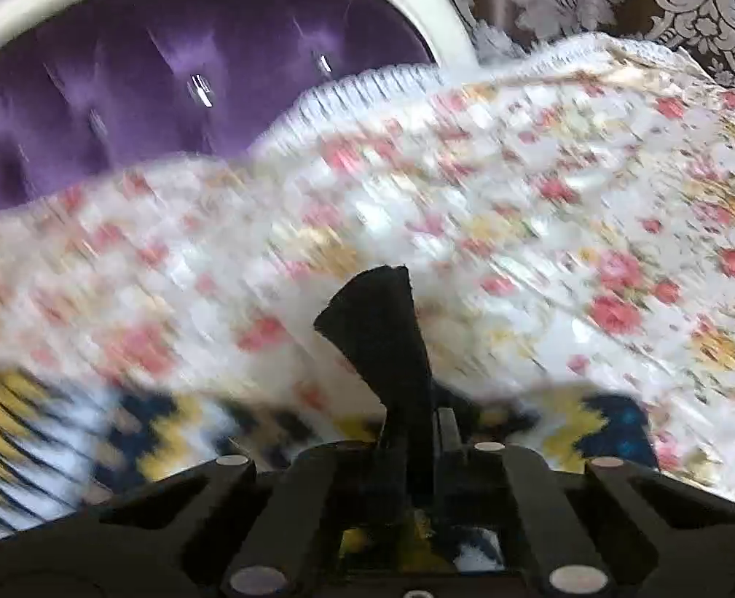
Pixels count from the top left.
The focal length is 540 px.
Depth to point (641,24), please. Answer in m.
About 0.418 metres.

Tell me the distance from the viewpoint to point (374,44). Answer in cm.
About 41.0 centimetres.

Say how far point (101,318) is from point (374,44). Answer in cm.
About 29.4 centimetres.

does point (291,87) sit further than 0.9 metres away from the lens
No.

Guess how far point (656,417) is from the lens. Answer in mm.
About 191 millimetres.

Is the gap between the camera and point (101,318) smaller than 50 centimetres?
Yes.

